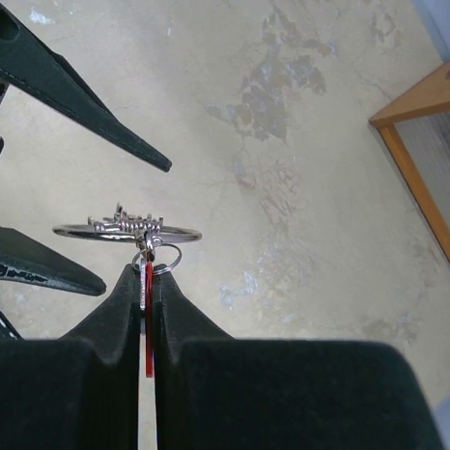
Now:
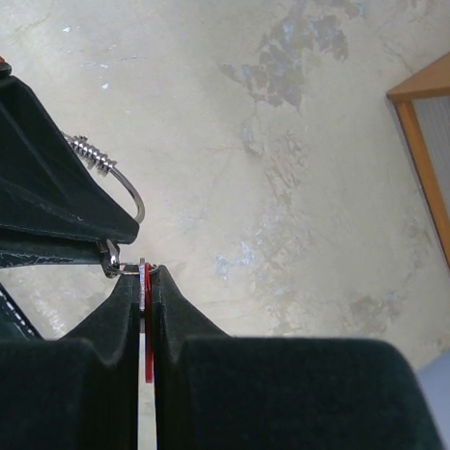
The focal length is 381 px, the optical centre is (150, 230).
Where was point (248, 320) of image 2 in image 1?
hidden
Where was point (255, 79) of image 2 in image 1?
[240, 117]
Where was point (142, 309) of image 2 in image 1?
on the gripper
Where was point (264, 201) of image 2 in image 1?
[261, 230]
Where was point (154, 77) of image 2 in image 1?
[145, 123]
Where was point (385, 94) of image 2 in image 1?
[368, 120]
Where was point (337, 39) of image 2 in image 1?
[314, 75]
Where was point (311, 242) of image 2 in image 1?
[313, 267]
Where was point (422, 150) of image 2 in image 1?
[412, 169]
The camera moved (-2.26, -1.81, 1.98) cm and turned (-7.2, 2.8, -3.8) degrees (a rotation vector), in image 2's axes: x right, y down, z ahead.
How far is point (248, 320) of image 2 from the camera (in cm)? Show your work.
Same point in image 1: hidden, so can't triangulate
Depth ≈ 53.7 cm
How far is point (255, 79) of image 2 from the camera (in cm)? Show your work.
Same point in image 1: (240, 117)
Lens distortion: small
Corrected for the turn = (240, 117) rotated by (7.2, -2.8, 3.8) degrees = (233, 70)
Parallax in x = 233 − 255 = -22 px
Pixels from centre = 233 − 150 = 83 px
Depth = (focal length × move right − pixels from centre × move ahead) ÷ parallax = (381 × (-2.26) − 83 × 1.98) ÷ (-22) = (-861.06 − 164.34) ÷ (-22) = -1025.4 ÷ (-22) = 46.6 cm
